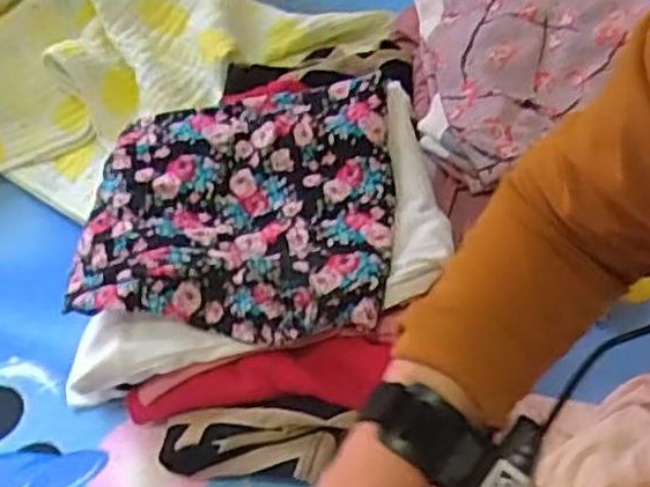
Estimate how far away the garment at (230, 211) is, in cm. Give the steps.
Edge pixels: (76, 249), (393, 247)
True size ≈ 24.8 cm
Size in pixels = √((393 − 76)² + (249 − 247)²) = 317 px
Focal length ≈ 760 px
Depth = focal length × true size / size in pixels = 760 × 24.8 / 317 = 59.5 cm
